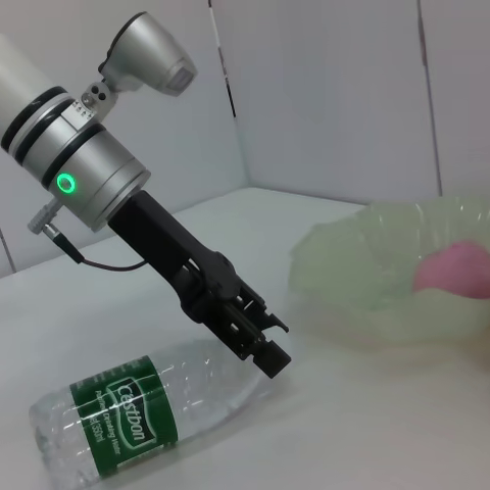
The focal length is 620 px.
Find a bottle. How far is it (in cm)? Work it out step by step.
Position in the image: (115, 418)
Opposite edges: (129, 363), (168, 446)
Apparent span = √((168 − 129)² + (446 − 363)²) = 92 px
True span ≈ 5.8 cm
Distance = focal length × true span / apparent span = 620 × 5.8 / 92 = 39.1 cm
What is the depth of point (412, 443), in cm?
36.6
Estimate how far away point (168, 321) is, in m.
0.611
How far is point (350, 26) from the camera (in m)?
0.693
